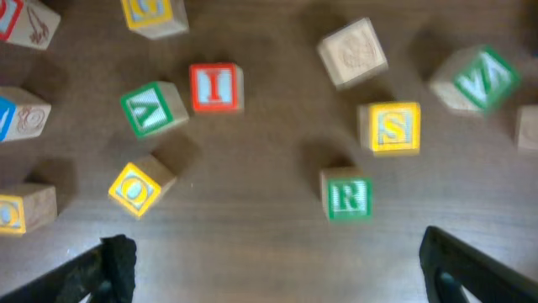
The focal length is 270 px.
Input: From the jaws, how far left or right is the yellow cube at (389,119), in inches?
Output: Best guess: 3.1 in to the right.
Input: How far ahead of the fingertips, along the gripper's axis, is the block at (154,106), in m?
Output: 0.109 m in the pointing direction.
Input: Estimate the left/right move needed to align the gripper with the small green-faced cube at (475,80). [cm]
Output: About 13.1 cm to the right.
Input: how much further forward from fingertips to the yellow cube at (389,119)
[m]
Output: Approx. 0.100 m.
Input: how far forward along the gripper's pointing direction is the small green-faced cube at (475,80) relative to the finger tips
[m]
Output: 0.104 m forward.
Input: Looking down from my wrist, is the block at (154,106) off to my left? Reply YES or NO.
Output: YES.
